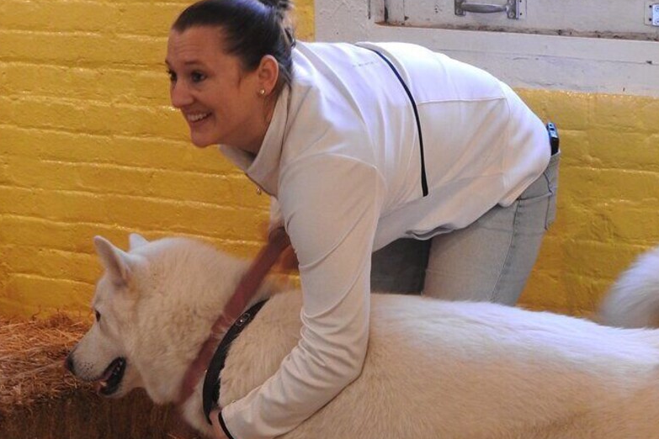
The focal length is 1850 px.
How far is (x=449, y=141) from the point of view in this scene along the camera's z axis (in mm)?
4617

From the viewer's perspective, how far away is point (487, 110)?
189 inches

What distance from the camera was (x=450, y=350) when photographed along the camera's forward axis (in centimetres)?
430

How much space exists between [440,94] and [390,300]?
53 cm

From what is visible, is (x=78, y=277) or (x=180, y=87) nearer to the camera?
(x=180, y=87)

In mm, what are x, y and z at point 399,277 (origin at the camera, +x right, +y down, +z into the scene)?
(198, 163, 5256)

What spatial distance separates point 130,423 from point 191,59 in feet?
7.98

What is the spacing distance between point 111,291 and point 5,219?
3049 mm

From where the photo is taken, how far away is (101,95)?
7368 millimetres

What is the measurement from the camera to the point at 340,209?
389 centimetres

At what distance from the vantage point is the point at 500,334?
4.30 metres

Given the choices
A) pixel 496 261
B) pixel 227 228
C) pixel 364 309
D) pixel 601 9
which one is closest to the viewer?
pixel 364 309

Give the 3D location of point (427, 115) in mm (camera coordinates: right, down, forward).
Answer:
(239, -254, 4538)

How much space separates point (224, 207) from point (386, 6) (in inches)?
46.2

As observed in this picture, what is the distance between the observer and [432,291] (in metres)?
4.94

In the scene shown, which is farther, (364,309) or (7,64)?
(7,64)

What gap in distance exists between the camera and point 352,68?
174 inches

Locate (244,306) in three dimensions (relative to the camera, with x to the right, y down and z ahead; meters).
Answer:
(-0.22, 0.23, 4.86)

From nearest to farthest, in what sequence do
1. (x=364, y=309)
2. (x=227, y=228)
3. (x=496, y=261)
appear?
(x=364, y=309) → (x=496, y=261) → (x=227, y=228)

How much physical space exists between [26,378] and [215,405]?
165 centimetres

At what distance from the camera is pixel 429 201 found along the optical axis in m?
4.68

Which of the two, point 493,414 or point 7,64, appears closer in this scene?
point 493,414

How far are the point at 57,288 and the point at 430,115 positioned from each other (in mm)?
3714
